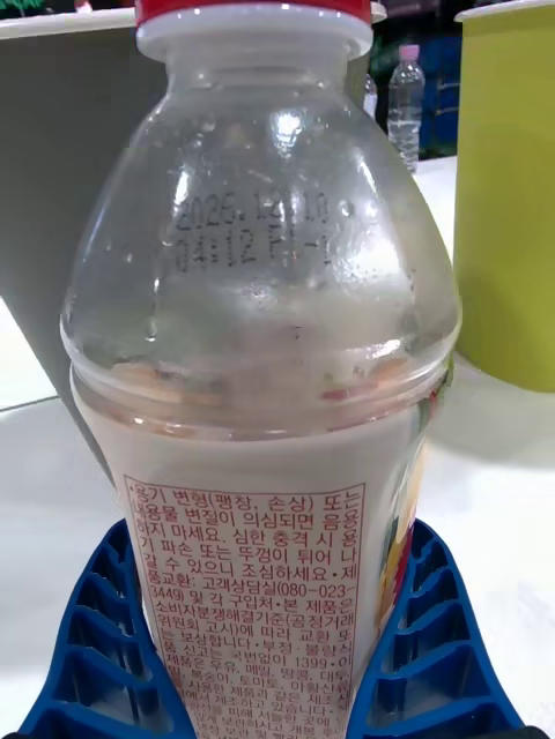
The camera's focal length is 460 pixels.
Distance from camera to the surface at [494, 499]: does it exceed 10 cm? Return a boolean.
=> true
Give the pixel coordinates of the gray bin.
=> [52, 186]
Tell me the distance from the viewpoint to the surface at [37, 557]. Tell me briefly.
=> About 25.1 cm from the camera.
